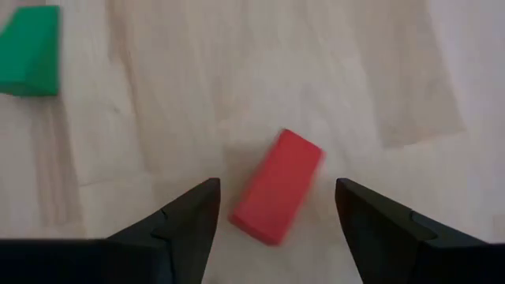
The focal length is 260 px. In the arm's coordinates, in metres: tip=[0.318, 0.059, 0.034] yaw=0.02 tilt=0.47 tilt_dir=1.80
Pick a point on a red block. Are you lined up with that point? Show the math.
Red block: at (278, 185)
Going straight down, the gripper lands at: (279, 183)
Offset right in the picture ≈ 0.000 m
Offset up in the picture ≈ -0.001 m
Picture right, in the arm's axes = (cos(yaw), sin(yaw)) = (cos(0.02), sin(0.02)) = (1.000, 0.020)
Picture up, in the arm's axes = (-sin(yaw), cos(yaw)) = (-0.020, 1.000)
Move = offset right × picture right + offset up × picture up = 0.000 × (1.000, 0.020) + (-0.001) × (-0.020, 1.000) = (0.000, -0.001) m
New position = tip + move = (0.318, 0.059) + (0.000, -0.001) = (0.318, 0.058) m
Distance to move = √(0.000² + (-0.001)²) = 0.001 m
Lined up (within 0.02 m)? 0.001 < 0.02, so yes
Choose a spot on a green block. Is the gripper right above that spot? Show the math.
Green block: at (29, 51)
Going straight down, the gripper lands at: (279, 183)
Offset right in the picture ≈ -0.147 m
Offset up in the picture ≈ 0.076 m
Picture right, in the arm's axes = (cos(yaw), sin(yaw)) = (cos(0.02), sin(0.02)) = (1.000, 0.020)
Picture up, in the arm's axes = (-sin(yaw), cos(yaw)) = (-0.020, 1.000)
Move = offset right × picture right + offset up × picture up = -0.147 × (1.000, 0.020) + 0.076 × (-0.020, 1.000) = (-0.149, 0.073) m
New position = tip + move = (0.318, 0.059) + (-0.149, 0.073) = (0.169, 0.132) m
Distance to move = √((-0.149)² + 0.073²) = 0.166 m
Lined up (within 0.02 m)? 0.166 ≥ 0.02, so no
